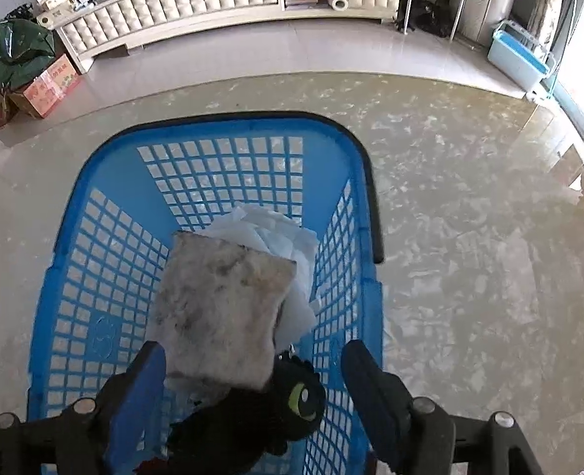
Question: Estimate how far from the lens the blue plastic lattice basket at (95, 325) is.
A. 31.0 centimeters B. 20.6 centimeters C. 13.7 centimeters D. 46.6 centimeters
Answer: C. 13.7 centimeters

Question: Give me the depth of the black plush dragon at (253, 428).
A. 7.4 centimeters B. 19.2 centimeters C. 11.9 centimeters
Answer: C. 11.9 centimeters

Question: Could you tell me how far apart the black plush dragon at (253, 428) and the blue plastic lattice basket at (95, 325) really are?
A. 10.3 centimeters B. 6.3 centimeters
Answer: A. 10.3 centimeters

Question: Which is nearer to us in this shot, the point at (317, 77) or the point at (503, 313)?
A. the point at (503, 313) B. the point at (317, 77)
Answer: A. the point at (503, 313)

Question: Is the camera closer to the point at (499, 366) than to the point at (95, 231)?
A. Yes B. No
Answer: B. No

